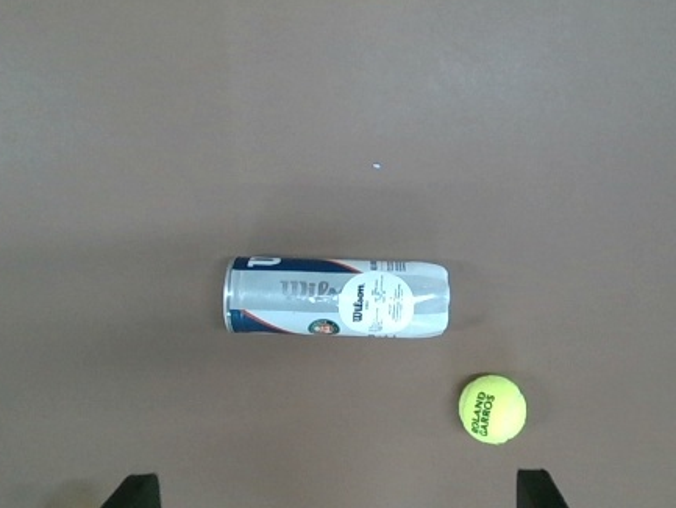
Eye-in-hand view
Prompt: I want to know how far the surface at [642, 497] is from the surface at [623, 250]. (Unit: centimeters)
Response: around 29.1 cm

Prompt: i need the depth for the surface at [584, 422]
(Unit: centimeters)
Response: around 64.7 cm

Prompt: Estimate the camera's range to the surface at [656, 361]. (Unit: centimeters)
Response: around 63.0 cm

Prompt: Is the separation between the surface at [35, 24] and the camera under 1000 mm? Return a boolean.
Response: true

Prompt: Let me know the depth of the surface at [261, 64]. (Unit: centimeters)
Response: around 59.7 cm

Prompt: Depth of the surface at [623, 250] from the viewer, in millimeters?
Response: around 610 mm

